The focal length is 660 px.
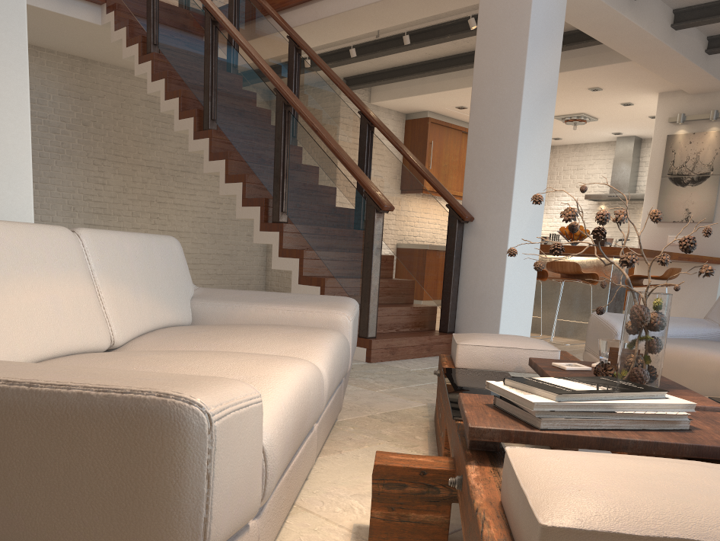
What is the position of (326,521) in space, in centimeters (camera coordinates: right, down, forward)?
(-9, 68, 173)

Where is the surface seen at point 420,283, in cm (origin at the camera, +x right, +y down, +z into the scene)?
(49, 11, 542)

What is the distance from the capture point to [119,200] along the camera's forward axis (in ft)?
29.3

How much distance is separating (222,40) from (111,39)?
1.95 meters

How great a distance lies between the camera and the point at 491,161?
5.06 metres

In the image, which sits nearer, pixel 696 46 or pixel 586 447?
pixel 586 447

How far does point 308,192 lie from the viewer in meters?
5.04

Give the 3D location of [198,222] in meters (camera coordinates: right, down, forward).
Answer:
(-2.32, -0.66, 9.77)

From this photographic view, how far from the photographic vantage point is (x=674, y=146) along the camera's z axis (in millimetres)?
8223

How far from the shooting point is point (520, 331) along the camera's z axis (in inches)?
203

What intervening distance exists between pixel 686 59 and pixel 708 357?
17.0ft

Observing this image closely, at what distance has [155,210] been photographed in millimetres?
9293

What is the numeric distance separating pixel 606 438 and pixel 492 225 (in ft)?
12.4

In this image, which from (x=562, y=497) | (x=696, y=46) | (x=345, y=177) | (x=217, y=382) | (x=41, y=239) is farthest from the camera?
(x=696, y=46)

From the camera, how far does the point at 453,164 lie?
10.7m

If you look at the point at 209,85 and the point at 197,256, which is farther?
the point at 197,256

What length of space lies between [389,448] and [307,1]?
5459 millimetres

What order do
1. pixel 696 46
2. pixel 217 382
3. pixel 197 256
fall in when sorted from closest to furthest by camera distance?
1. pixel 217 382
2. pixel 696 46
3. pixel 197 256

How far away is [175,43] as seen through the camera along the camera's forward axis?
20.9 feet

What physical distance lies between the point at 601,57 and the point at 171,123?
546 centimetres

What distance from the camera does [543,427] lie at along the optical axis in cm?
135

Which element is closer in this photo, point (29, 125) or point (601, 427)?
point (601, 427)

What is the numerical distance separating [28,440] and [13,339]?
30.8 inches
